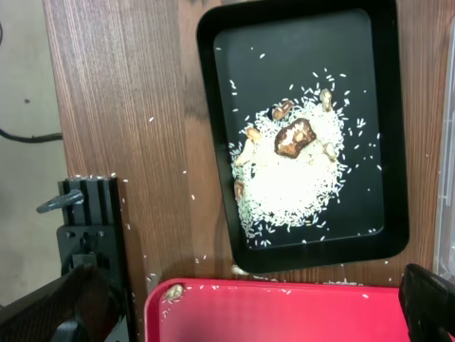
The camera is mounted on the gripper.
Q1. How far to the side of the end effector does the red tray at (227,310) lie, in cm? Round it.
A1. My estimate is 3 centimetres to the left.

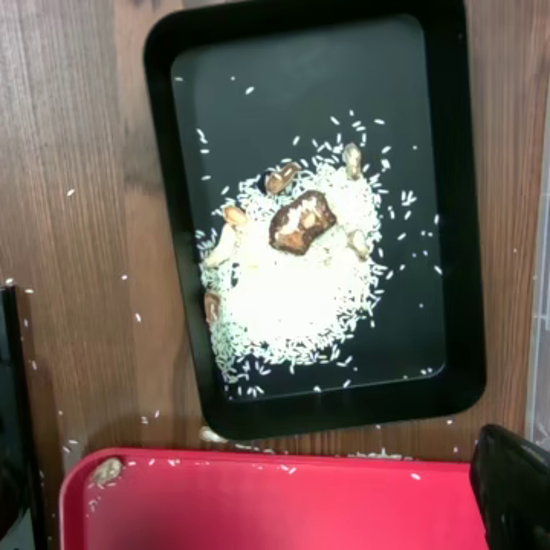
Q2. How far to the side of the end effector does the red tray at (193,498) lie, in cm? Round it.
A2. My estimate is 3 centimetres to the left.

